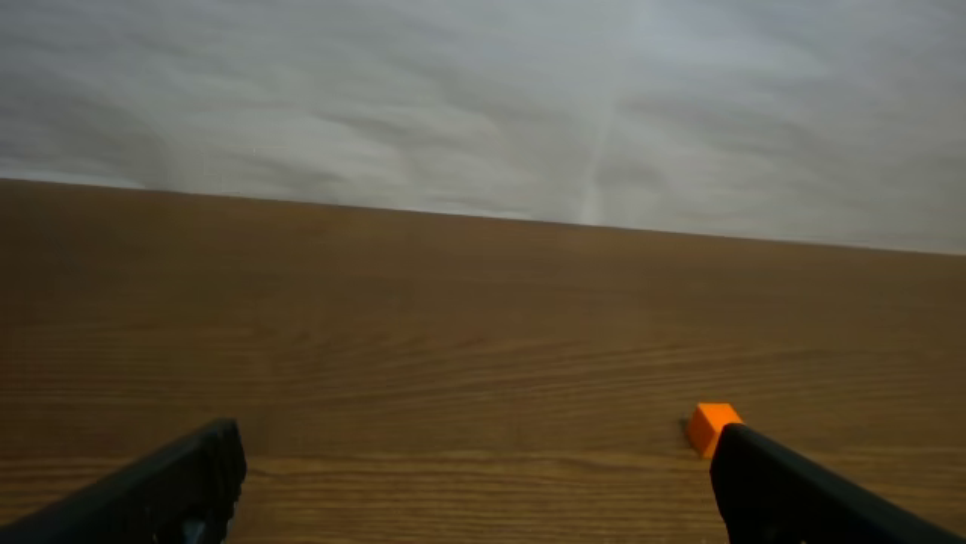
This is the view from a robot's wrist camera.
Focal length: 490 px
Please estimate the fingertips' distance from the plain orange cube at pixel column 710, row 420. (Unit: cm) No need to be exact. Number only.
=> 30
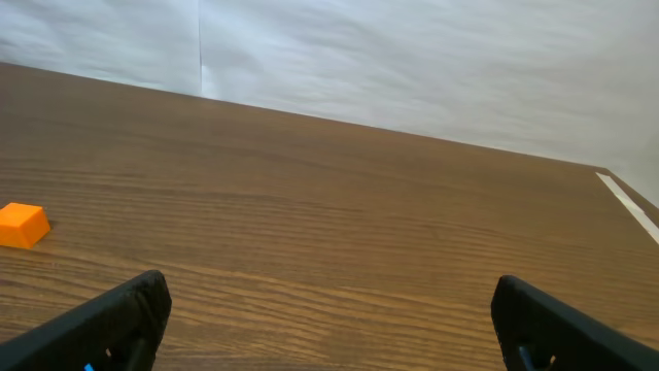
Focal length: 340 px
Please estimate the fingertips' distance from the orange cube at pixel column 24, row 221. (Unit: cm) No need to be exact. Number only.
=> 31
